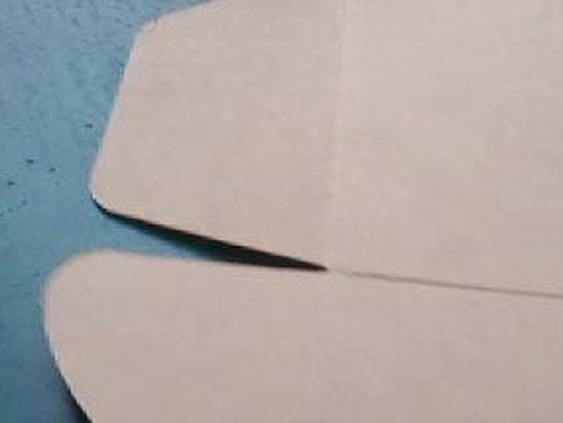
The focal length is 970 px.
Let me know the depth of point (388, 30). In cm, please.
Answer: roughly 45.2 centimetres
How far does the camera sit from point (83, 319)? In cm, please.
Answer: roughly 34.2 centimetres
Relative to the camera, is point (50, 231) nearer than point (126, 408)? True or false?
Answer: false
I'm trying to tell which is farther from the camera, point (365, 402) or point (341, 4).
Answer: point (341, 4)
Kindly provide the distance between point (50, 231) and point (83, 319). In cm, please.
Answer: roughly 4.6 centimetres
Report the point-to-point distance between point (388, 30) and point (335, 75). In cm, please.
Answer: roughly 4.1 centimetres
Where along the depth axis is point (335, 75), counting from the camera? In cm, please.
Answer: roughly 43.1 centimetres
